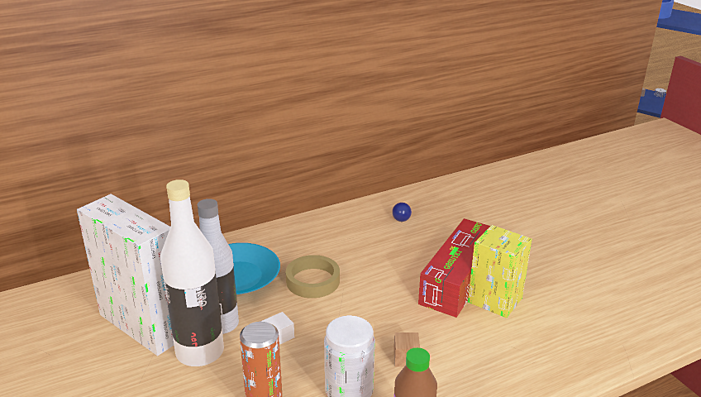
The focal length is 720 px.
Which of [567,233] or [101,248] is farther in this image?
[567,233]

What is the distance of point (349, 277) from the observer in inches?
51.49

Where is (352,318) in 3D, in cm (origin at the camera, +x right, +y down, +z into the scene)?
(0.3, 17.2, 103.0)

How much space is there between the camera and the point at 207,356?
43.60 inches

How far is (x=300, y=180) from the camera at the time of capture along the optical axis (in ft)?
5.214

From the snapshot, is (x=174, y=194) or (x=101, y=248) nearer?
(x=174, y=194)

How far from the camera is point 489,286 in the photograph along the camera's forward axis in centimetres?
120.4

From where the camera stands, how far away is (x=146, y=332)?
3.677ft

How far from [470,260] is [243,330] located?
0.441 meters

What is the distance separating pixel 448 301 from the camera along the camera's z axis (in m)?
1.205

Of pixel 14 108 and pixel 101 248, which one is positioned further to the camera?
pixel 14 108

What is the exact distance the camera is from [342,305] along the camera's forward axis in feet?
4.066

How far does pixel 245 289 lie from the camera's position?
4.169ft

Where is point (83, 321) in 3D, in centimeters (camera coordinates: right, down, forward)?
(-44.5, 20.5, 120.0)

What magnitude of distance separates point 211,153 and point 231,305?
1.329 ft

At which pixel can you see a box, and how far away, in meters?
[128, 270], 1.073 meters

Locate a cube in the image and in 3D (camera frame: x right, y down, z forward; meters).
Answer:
[403,346], at (0.082, 0.226, 1.099)

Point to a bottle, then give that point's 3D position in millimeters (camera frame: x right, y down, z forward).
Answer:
(190, 284), at (-229, 123, 1031)

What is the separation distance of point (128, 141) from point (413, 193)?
604 mm

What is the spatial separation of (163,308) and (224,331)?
11.8 cm

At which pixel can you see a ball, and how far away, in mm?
(402, 212), 1444 mm
